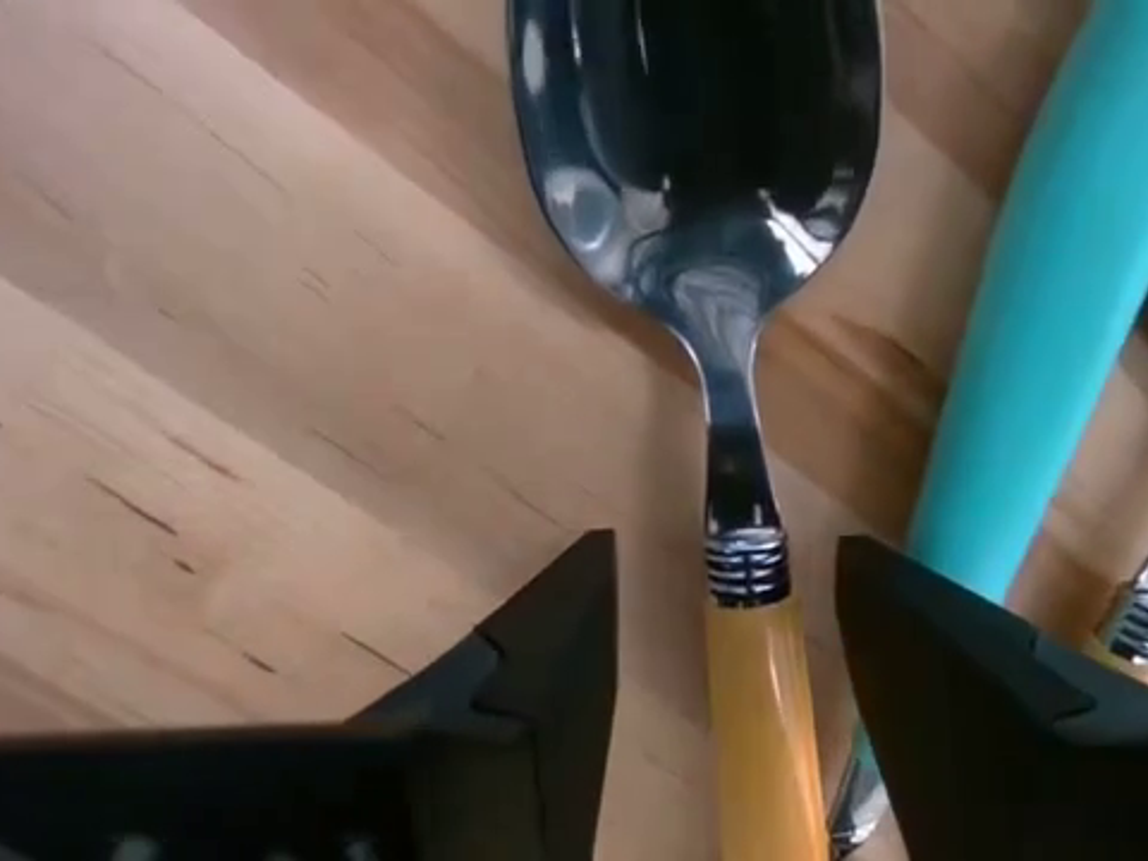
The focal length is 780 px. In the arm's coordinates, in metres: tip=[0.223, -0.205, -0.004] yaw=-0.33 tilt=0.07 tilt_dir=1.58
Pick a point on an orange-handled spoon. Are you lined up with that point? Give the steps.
Orange-handled spoon: pixel (759, 694)
Spot straight below the gripper: (750, 561)
Gap right in the image ~ 0.001 m
Gap up in the image ~ -0.015 m
Image right, in the arm's axes = (cos(yaw), sin(yaw)) = (cos(-0.33), sin(-0.33)) = (0.946, -0.324)
Image up, in the arm's axes = (-sin(yaw), cos(yaw)) = (0.324, 0.946)
Move = gap right * image right + gap up * image up = 0.001 * (0.946, -0.324) + (-0.015) * (0.324, 0.946) = (-0.004, -0.015) m
Target = tip + move = (0.223, -0.205) + (-0.004, -0.015) = (0.219, -0.220) m
Length of the move = sqrt((-0.004)**2 + (-0.015)**2) = 0.016 m
Lined up (within 0.02 m)? 0.016 < 0.02, so yes
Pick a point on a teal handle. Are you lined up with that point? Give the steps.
Teal handle: pixel (1072, 264)
Spot straight below the gripper: (750, 561)
Gap right in the image ~ 0.032 m
Gap up in the image ~ 0.042 m
Image right, in the arm's axes = (cos(yaw), sin(yaw)) = (cos(-0.33), sin(-0.33)) = (0.946, -0.324)
Image up, in the arm's axes = (-sin(yaw), cos(yaw)) = (0.324, 0.946)
Move = gap right * image right + gap up * image up = 0.032 * (0.946, -0.324) + 0.042 * (0.324, 0.946) = (0.044, 0.029) m
Target = tip + move = (0.223, -0.205) + (0.044, 0.029) = (0.267, -0.176) m
Length of the move = sqrt(0.044**2 + 0.029**2) = 0.053 m
Lined up (within 0.02 m)? 0.053 >= 0.02, so no
